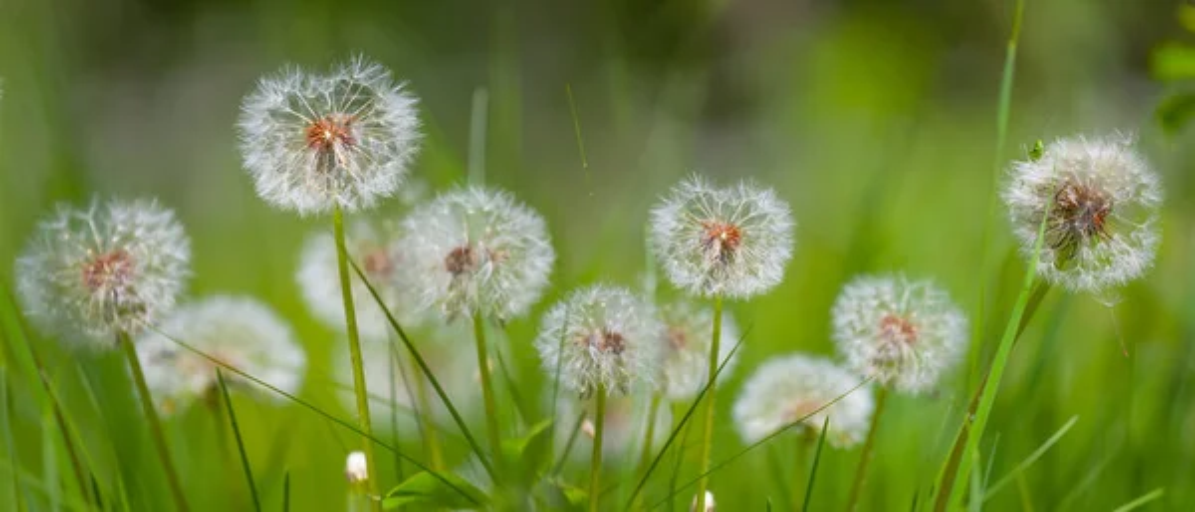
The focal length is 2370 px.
Q1. What's the z-distance of the dandelion seed at (329, 138) from the camera (centimeters)?
A1. Roughly 61.2 cm from the viewpoint.

Q2. How far is it from the curved grass blade at (305, 405) over to the dandelion stem at (486, 389) (centimeters)?
A2. Around 5.4 cm.

Q3. How much is the width of the dandelion seed at (329, 138) (centimeters)?
A3. Somewhere near 4.6 cm.

Q4. Tell me how far into the scene the curved grass blade at (305, 405) sits, measured from the camera. Report lengths in centimeters.
A4. The curved grass blade at (305, 405) sits about 57.5 cm away.

